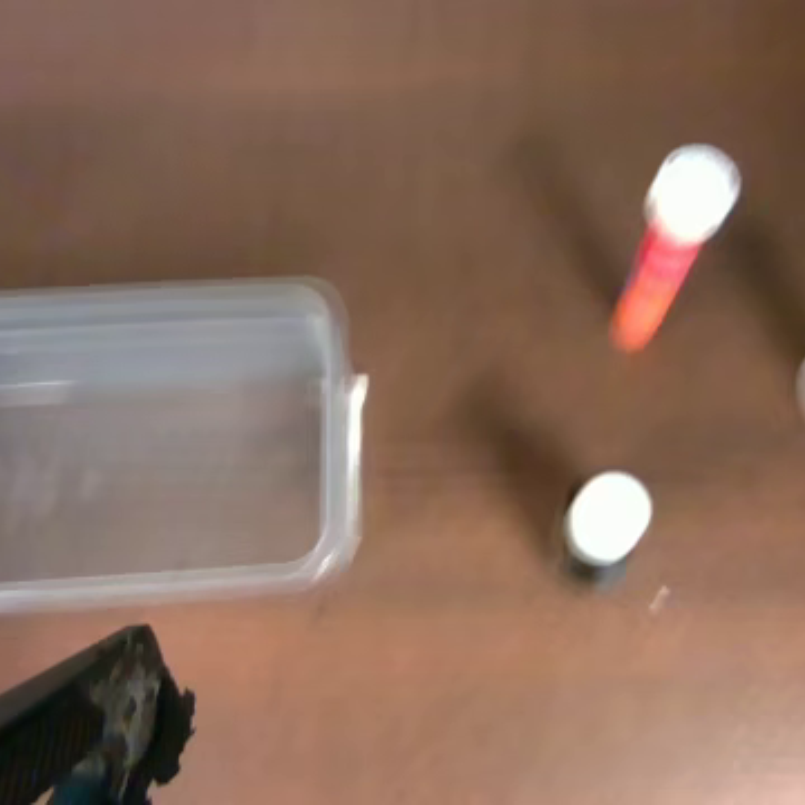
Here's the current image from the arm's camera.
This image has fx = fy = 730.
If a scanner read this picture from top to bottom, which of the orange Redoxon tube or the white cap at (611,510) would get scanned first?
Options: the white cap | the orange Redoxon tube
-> the orange Redoxon tube
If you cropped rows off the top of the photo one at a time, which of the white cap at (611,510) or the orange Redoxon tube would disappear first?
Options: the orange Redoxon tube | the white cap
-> the orange Redoxon tube
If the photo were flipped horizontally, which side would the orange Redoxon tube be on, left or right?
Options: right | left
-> left
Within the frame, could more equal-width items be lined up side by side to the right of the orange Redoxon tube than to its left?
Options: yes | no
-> no
